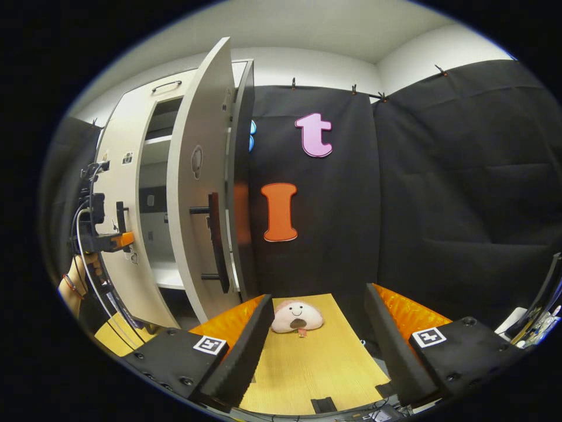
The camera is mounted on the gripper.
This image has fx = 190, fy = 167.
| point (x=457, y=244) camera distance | 22.8 cm |
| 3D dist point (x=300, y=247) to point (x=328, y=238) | 7.0 cm |
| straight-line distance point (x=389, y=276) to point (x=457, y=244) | 20.6 cm |
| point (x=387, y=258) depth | 39.6 cm |
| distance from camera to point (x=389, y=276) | 38.5 cm |
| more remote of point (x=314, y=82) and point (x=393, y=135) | point (x=314, y=82) |
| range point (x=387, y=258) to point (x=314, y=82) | 62.0 cm |
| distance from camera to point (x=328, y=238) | 41.2 cm |
